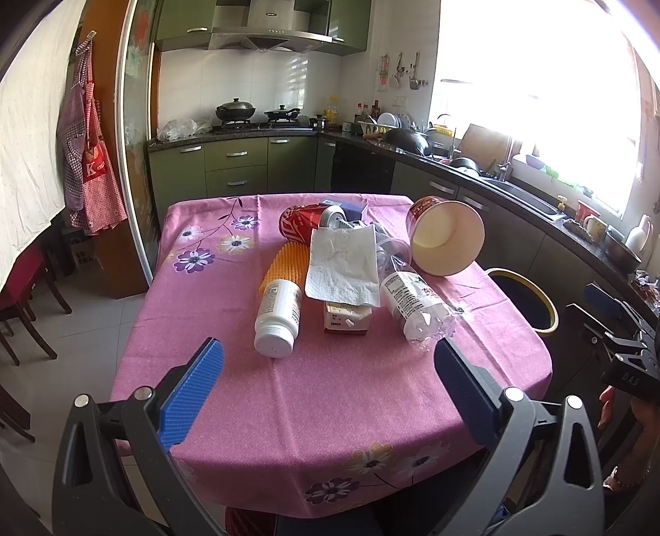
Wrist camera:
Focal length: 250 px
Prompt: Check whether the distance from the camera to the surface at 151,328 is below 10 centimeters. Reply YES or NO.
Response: NO

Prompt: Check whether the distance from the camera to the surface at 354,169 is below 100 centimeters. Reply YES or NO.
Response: NO

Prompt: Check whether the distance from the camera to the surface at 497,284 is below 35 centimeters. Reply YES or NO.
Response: NO

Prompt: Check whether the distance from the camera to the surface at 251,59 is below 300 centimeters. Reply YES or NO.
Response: YES

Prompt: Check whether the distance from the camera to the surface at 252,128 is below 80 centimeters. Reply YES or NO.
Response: NO

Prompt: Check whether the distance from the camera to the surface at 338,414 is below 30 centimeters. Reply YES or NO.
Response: YES

